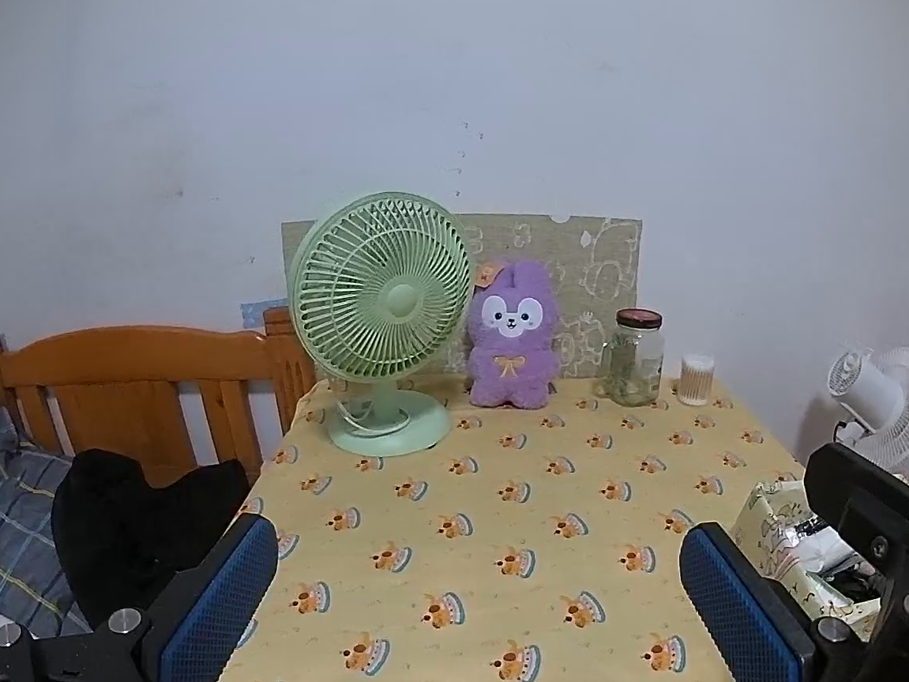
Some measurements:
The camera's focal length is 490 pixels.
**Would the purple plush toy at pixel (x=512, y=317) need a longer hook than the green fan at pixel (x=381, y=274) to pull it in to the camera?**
Yes

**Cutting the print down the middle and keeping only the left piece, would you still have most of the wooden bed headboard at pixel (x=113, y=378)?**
Yes

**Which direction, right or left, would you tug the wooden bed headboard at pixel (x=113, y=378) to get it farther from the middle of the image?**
Left

